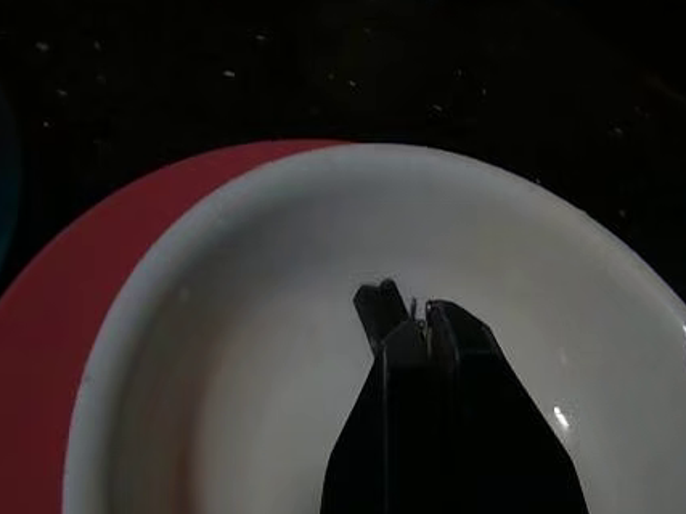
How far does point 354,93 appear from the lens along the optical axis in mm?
248

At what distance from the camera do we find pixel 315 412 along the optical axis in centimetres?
15.9

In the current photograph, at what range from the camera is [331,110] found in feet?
0.784

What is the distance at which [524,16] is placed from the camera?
32.5 centimetres

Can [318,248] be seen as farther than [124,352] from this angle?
Yes

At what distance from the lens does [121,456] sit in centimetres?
11.9

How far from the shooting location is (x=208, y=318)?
146 millimetres

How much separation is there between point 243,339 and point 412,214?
0.053 metres

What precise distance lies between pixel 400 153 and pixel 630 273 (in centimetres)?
6.7

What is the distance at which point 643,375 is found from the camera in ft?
0.544

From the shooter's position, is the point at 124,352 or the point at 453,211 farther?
the point at 453,211

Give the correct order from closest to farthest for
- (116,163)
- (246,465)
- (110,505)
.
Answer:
(110,505) → (246,465) → (116,163)

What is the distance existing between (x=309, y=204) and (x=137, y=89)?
94 mm

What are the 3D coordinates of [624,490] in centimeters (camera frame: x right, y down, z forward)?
(7.2, 6.0, 16.5)

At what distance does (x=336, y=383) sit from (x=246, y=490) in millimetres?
33

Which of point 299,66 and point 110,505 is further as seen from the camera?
point 299,66

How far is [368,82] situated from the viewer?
0.254 metres

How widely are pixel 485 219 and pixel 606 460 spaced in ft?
0.234

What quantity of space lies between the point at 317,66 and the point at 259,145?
0.064m

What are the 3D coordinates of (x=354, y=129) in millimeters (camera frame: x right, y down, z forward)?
(4, -47, 238)

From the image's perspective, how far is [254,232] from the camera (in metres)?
0.148

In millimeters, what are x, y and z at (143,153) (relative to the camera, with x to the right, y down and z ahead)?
(-61, -32, 201)

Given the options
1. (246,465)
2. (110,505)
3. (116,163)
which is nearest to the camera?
(110,505)
